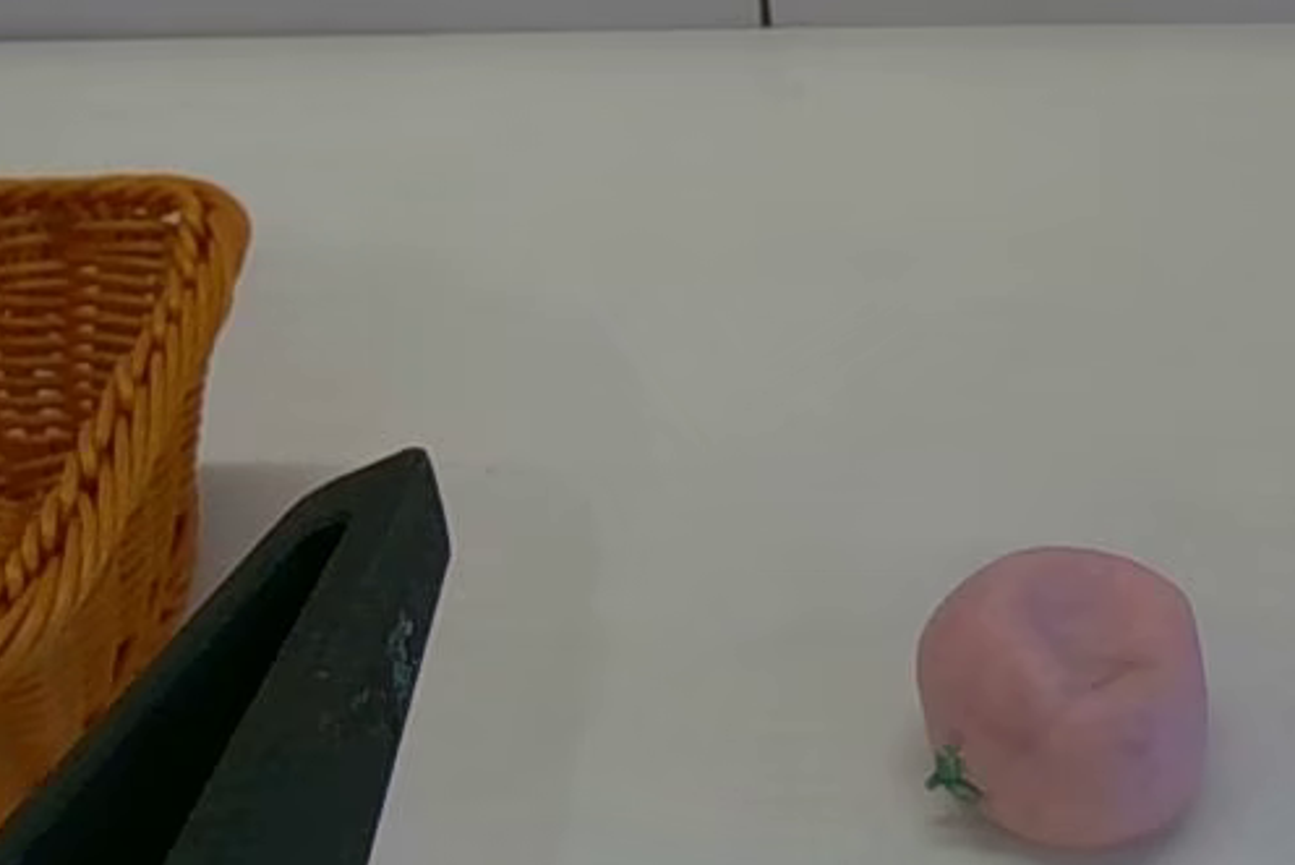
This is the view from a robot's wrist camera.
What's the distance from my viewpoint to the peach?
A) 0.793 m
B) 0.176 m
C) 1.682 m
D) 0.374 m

D)

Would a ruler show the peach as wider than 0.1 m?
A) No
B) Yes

A)

